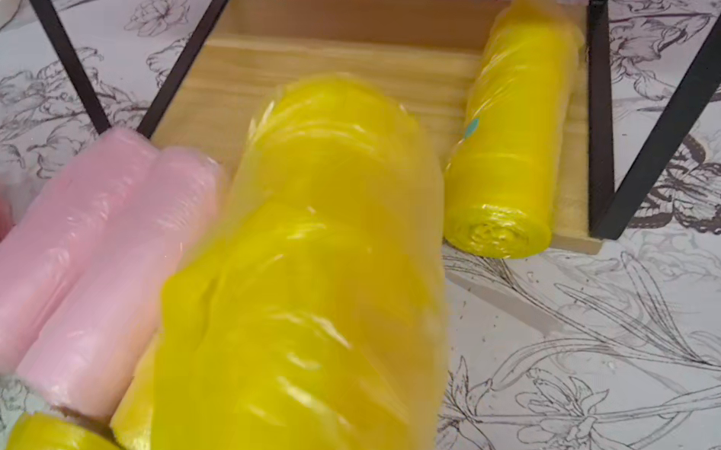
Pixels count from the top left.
Query: How far does the camera sit from point <8, 137> (centimeters)? No need to be exact.
Result: approx. 36 cm
Query: Does point <271, 391> lie beyond 20 cm of the camera? Yes or no?
Result: no
Query: Which has the larger distance to the camera, point <594, 181> or point <596, 66>?
Result: point <596, 66>
